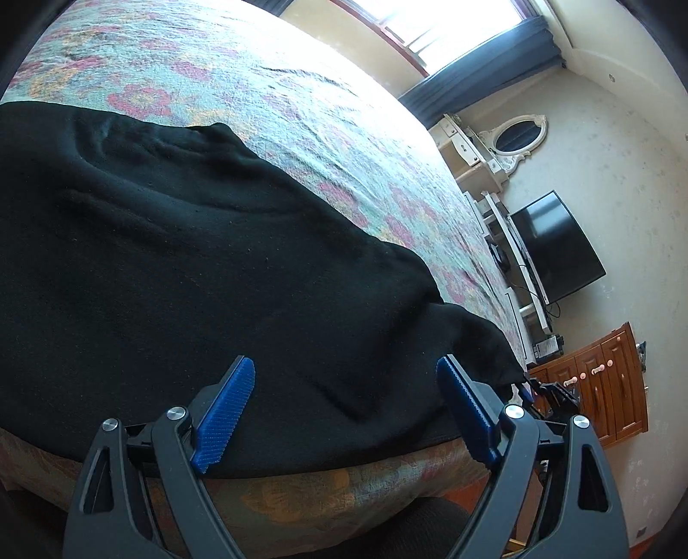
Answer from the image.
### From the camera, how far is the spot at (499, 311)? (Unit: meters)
around 0.649 m

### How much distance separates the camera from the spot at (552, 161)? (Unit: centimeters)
around 169.9 cm

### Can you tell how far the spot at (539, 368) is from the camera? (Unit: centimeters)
around 114.5 cm

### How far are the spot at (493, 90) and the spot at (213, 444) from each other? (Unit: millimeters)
around 3639 mm

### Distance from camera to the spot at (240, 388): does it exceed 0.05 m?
yes

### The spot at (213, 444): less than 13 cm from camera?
yes

